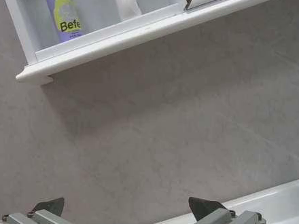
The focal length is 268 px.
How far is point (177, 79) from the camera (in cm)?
40.4
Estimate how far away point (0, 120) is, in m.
0.411
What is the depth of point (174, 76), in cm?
40.3
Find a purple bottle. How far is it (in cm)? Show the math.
Pixel: (61, 9)
Endpoints: (49, 10), (72, 2)
Size in pixels = sqrt((72 - 49)**2 + (10 - 2)**2) = 24 px
Physical size ~ 3.2 cm
Depth = focal length * physical size / size in pixels = 268 * 3.2 / 24 = 35.7 cm
